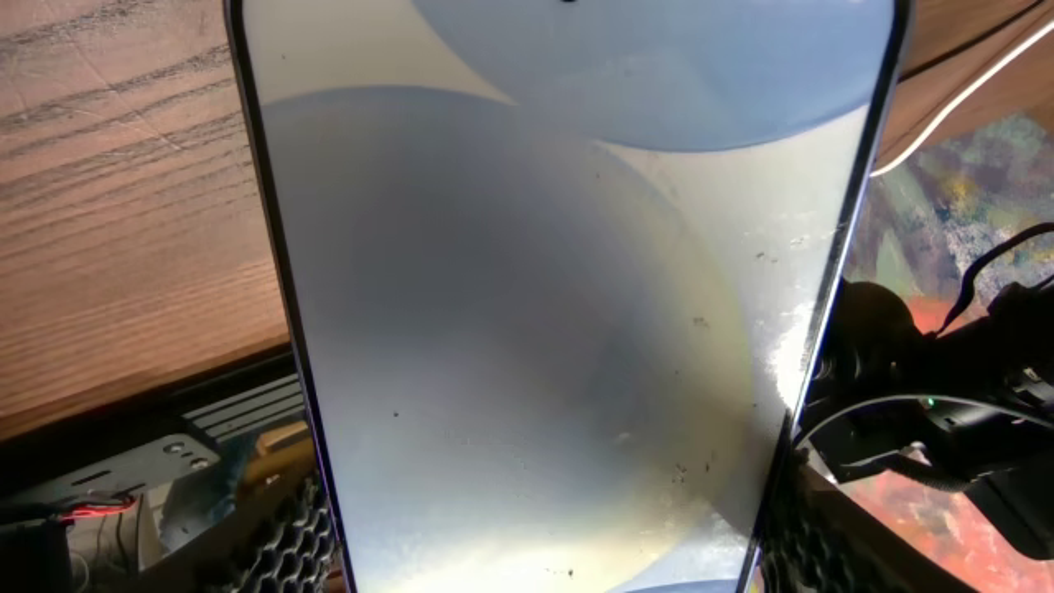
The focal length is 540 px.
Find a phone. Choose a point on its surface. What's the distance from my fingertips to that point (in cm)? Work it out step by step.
Where the fingertips would meet: pixel (523, 487), depth ≈ 9.5 cm
Phone: pixel (562, 172), depth ≈ 6.7 cm
Forward = object depth − fingertip depth = 6.7 − 9.5 = -2.8 cm
Right of the fingertips ≈ 0.5 cm
Down from the fingertips ≈ -4.9 cm
Total distance = √(forward² + right² + down²) = √((-2.8)² + 0.5² + (-4.9)²) = 5.7 cm
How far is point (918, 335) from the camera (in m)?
0.350
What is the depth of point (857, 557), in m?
0.069
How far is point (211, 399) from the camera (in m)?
0.273
